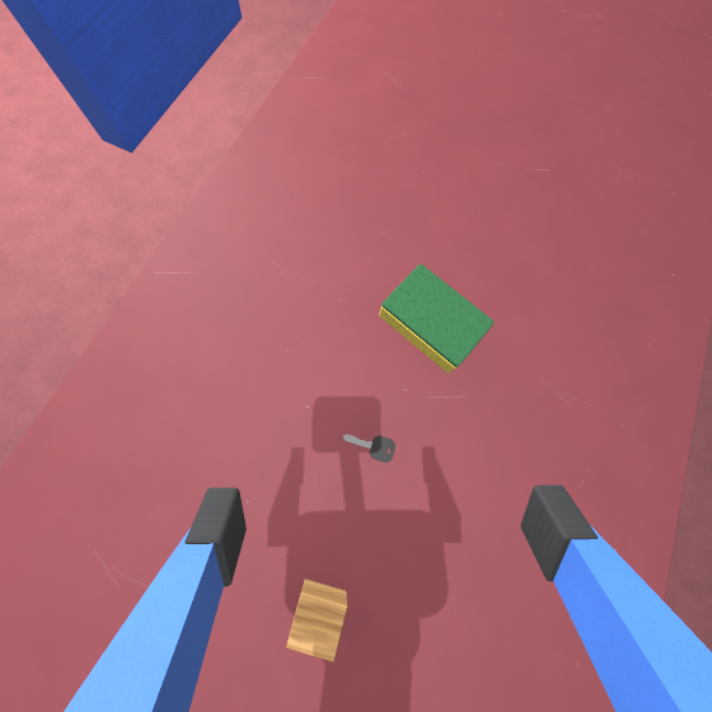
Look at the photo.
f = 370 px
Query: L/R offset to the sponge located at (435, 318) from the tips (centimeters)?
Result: right: 6.8 centimeters
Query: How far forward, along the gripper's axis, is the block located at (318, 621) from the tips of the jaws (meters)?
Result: ~0.060 meters
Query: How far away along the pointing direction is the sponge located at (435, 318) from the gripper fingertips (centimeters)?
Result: ~22.7 centimeters
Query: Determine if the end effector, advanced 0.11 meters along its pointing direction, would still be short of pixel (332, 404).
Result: yes
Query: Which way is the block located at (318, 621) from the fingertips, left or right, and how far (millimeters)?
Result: left: 35 millimeters
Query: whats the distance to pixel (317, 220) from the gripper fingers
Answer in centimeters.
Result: ~33.7 centimeters
